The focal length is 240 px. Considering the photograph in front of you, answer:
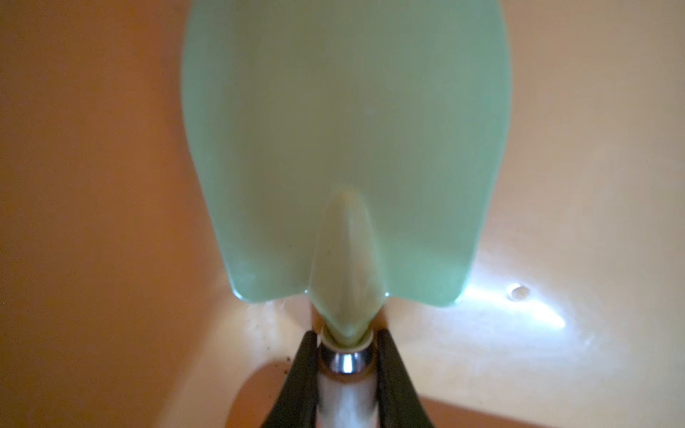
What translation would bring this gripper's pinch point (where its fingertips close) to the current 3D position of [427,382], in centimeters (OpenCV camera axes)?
(3.4, 1.8, 0.5)

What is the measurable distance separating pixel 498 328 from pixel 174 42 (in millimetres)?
126

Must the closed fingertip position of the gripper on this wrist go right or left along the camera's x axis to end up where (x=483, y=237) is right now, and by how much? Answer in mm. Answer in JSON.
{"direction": "right", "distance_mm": 40}

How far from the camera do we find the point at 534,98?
5.4 centimetres

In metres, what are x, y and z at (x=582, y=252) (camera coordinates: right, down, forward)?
(0.065, 0.012, 0.066)

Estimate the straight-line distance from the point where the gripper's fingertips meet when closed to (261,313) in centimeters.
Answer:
3.6

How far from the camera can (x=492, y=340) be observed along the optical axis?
0.085 meters

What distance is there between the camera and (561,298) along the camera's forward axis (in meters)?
0.073

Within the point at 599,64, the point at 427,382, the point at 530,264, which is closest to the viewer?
the point at 599,64

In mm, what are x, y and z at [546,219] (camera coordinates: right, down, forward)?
(53, 3, 64)

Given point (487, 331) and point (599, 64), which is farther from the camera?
point (487, 331)

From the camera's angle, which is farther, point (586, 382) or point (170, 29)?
point (586, 382)

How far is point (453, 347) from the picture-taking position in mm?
90

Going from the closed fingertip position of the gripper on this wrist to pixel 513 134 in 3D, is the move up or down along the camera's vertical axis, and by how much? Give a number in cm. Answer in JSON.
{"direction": "up", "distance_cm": 6.7}

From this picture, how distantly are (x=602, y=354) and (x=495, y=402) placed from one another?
0.043m

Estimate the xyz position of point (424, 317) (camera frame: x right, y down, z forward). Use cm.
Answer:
(2.8, 3.7, 8.6)

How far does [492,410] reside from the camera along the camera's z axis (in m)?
0.102

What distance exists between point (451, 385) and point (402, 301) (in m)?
0.047

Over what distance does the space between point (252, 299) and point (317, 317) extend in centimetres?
2.6

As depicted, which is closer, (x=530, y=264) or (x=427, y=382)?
(x=530, y=264)

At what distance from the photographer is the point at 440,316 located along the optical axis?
0.278 feet

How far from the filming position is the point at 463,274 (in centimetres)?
7.7

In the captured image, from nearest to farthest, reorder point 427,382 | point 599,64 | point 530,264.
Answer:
point 599,64, point 530,264, point 427,382

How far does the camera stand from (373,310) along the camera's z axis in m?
0.077

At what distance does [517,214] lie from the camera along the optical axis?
2.57 inches

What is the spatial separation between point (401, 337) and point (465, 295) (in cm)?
2.9

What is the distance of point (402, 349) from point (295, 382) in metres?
0.046
